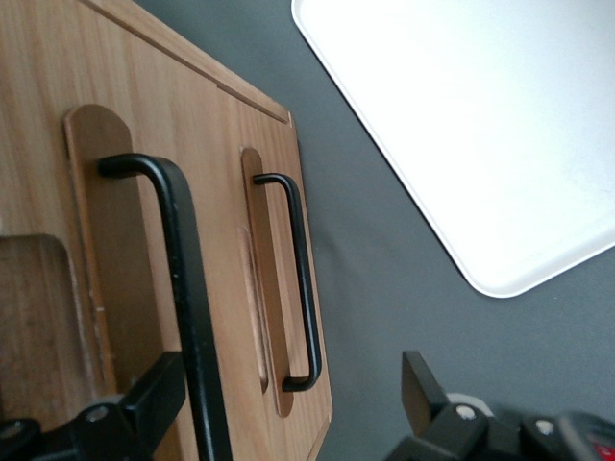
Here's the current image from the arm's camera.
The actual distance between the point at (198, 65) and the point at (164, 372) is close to 0.192 m.
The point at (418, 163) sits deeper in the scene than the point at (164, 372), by 0.253 m.
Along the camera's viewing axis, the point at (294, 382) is 0.295 m out.
